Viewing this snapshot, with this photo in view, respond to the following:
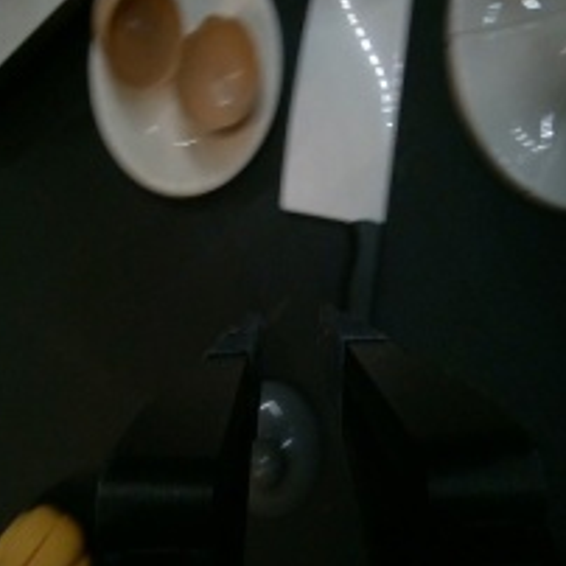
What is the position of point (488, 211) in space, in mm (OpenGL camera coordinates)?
(103, 27, -223)

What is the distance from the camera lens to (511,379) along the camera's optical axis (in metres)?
0.22

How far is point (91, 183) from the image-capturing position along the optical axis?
0.25 meters

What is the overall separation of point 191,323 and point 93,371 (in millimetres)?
63

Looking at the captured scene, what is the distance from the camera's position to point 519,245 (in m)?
0.22

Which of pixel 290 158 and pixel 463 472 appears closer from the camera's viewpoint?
pixel 463 472

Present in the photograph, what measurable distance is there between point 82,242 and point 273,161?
115 millimetres

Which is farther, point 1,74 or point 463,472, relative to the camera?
point 1,74

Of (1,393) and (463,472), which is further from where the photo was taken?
(1,393)

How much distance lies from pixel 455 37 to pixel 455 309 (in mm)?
101

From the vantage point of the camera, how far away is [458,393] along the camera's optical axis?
8.8cm

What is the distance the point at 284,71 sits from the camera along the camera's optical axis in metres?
0.23

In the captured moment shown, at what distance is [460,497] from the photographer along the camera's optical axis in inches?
2.81

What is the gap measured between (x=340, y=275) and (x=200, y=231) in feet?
0.26

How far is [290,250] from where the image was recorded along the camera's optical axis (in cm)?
23.5

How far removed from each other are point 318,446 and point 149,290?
0.11 m

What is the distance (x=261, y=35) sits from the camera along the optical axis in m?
0.22

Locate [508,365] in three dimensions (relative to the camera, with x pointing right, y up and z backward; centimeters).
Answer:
(11.3, -3.1, -22.3)

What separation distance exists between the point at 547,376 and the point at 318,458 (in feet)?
0.39

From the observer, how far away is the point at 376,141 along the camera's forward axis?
0.747 ft

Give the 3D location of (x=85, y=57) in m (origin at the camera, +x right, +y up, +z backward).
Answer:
(-0.113, 0.097, -0.246)
